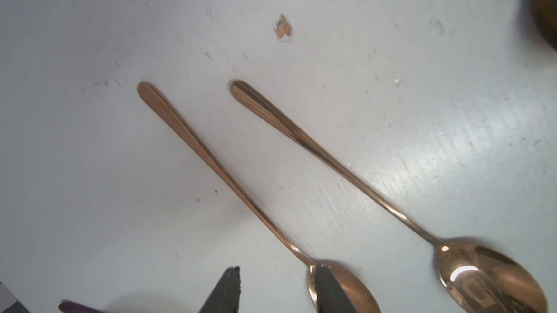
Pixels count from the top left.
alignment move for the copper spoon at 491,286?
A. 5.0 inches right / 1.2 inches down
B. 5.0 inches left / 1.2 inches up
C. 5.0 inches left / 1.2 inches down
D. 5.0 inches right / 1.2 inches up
A
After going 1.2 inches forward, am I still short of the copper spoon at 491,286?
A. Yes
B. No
B
